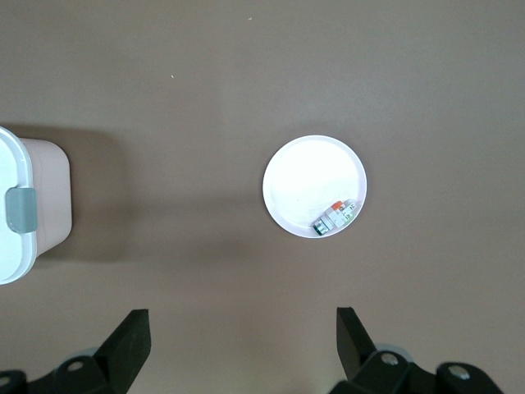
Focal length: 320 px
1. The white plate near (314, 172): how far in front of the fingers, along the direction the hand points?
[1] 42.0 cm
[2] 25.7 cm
[1] 42.0 cm
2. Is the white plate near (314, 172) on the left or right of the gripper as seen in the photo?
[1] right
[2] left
[1] right
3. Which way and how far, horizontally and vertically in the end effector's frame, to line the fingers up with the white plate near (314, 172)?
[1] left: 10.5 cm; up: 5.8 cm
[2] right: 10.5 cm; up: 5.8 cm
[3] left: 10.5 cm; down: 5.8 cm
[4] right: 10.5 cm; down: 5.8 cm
[2] right: 10.5 cm; up: 5.8 cm
